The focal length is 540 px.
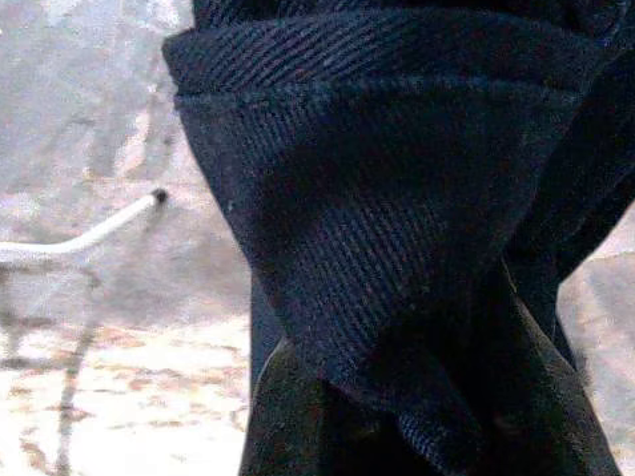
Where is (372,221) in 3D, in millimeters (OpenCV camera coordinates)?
(6, -2, 55)

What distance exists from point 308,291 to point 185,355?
880 mm

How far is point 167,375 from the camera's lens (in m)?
0.887

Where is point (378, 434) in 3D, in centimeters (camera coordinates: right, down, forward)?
(0.7, 2.2, 6.1)

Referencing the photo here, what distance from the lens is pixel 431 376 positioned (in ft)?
0.194

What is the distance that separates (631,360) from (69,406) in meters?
0.849

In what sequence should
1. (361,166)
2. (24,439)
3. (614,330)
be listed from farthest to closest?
(24,439) → (614,330) → (361,166)

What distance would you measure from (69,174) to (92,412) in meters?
0.533

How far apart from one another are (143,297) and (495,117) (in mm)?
979

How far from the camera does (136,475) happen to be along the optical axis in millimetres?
820

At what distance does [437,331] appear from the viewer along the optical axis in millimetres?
61

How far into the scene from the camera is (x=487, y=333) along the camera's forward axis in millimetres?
65

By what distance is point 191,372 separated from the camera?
34.56 inches

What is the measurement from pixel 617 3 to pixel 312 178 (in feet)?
0.135

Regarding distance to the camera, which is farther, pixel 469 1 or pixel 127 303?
pixel 127 303

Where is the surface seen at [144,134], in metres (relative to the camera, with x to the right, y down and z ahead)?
(-0.367, -0.222, 1.193)

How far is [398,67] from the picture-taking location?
0.051 metres

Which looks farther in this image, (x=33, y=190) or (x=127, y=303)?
(x=33, y=190)

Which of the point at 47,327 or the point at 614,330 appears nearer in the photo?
the point at 614,330

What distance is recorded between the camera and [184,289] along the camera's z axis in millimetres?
960

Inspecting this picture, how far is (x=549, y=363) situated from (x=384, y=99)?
38mm

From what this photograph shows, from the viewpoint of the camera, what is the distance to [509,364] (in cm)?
6.2

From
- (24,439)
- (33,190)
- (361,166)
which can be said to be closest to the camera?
(361,166)
